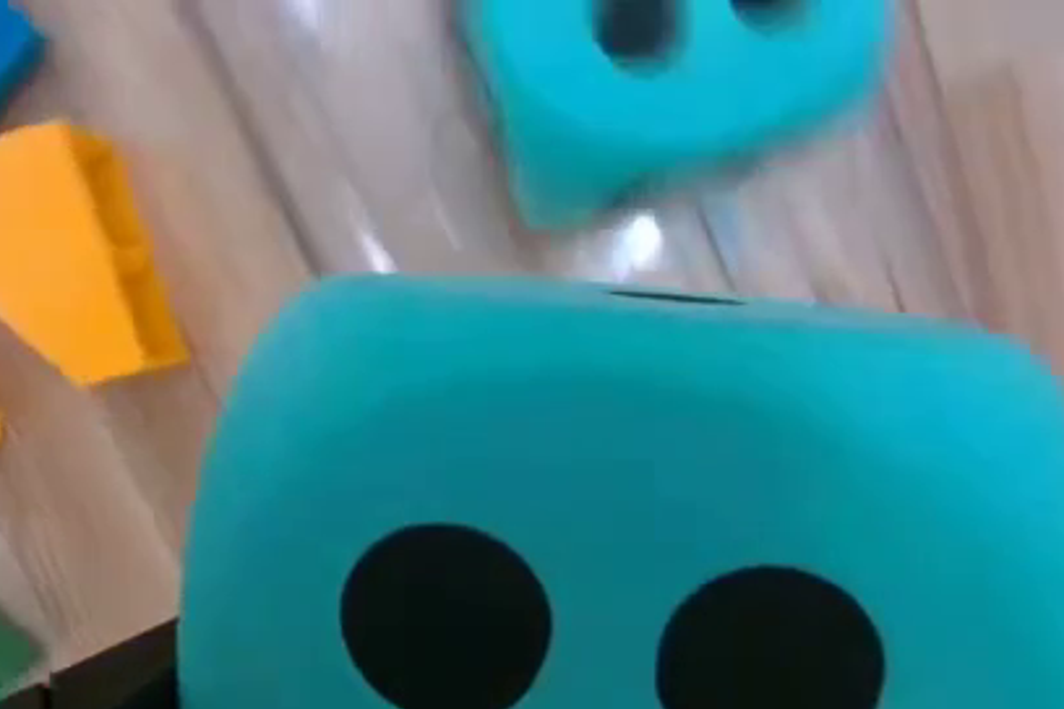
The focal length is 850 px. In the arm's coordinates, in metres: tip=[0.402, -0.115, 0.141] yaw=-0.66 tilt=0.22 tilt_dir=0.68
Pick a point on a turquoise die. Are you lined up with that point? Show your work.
Turquoise die: at (648, 595)
Spot straight below the gripper: (613, 617)
Offset right in the image ≈ -0.004 m
Offset up in the image ≈ 0.015 m
Image right, in the arm's axes = (cos(yaw), sin(yaw)) = (cos(-0.66), sin(-0.66)) = (0.790, -0.613)
Image up, in the arm's axes = (-sin(yaw), cos(yaw)) = (0.613, 0.790)
Move = offset right * image right + offset up * image up = -0.004 * (0.790, -0.613) + 0.015 * (0.613, 0.790) = (0.006, 0.014) m
Goal = tip + move = (0.402, -0.115) + (0.006, 0.014) = (0.408, -0.101) m
Length of the move = sqrt(0.006^2 + 0.014^2) = 0.015 m
Lined up (within 0.02 m)? 0.015 < 0.02, so yes
